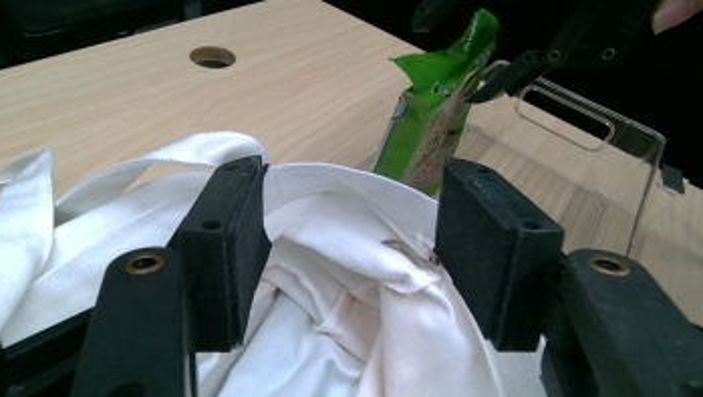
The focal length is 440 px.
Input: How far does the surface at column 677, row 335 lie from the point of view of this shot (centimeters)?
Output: Somewhere near 5.8 cm.
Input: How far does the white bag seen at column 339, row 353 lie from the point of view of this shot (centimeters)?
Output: Somewhere near 24.5 cm.
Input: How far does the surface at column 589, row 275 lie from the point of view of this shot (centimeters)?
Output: Somewhere near 6.9 cm.
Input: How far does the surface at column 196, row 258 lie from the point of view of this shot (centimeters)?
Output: Somewhere near 7.7 cm.
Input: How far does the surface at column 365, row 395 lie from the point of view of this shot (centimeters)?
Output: Somewhere near 22.3 cm.
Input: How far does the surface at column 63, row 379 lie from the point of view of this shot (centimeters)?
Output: Somewhere near 6.1 cm.
